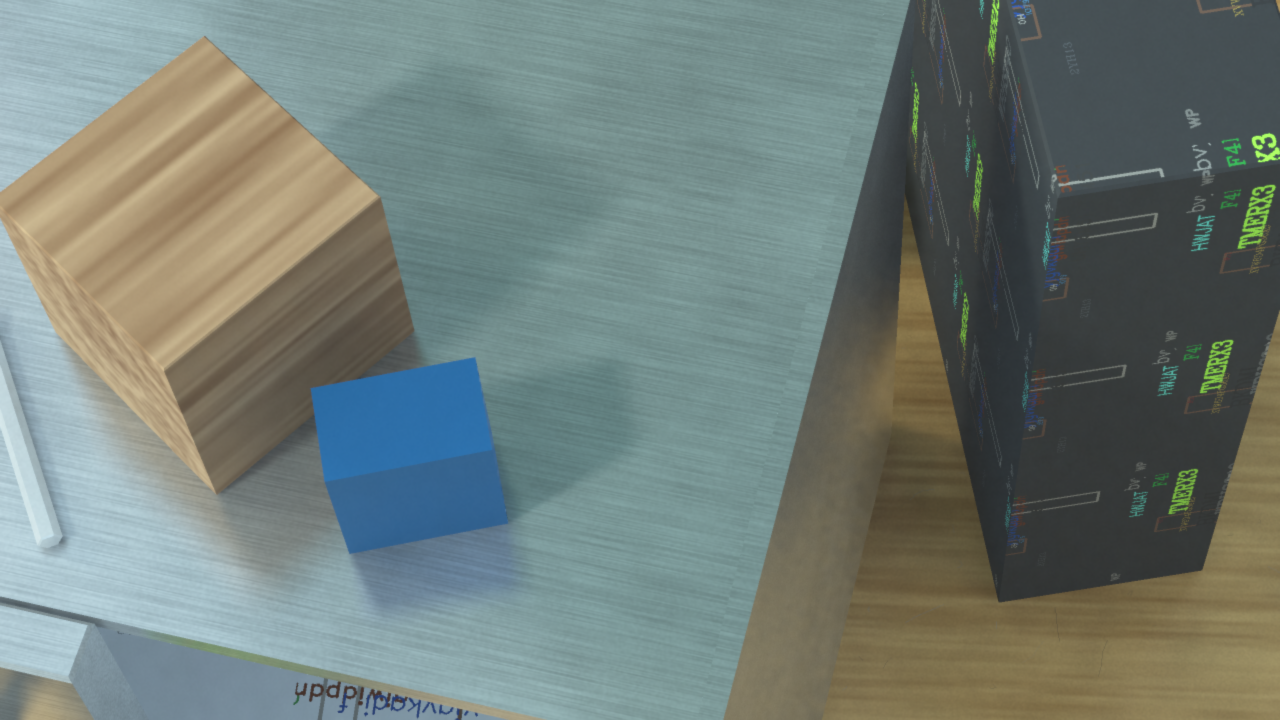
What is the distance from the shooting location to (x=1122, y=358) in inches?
28.24

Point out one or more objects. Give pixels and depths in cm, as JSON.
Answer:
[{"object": "block", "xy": [409, 455], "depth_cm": 57.2}]

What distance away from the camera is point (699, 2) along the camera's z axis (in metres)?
0.67

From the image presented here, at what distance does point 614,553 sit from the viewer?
59.7cm

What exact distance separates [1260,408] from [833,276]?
0.29 m

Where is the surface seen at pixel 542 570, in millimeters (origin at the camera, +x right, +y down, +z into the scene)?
(-21, 45, 596)

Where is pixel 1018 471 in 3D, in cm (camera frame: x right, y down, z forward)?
(10.3, 3.0, 76.7)

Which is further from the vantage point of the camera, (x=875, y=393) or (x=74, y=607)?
(x=875, y=393)

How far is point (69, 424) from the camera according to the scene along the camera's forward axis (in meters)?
0.62

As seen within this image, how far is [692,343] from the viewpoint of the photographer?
2.037 feet

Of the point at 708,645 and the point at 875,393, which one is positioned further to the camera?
the point at 875,393

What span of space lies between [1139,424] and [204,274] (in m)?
0.29

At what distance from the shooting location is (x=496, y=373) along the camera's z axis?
0.62m

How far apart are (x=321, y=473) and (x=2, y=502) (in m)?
0.07

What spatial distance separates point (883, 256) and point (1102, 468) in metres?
0.10

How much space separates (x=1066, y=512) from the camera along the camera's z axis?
2.608 ft

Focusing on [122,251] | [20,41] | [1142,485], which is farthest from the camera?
[1142,485]

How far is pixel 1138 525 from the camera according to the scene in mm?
810
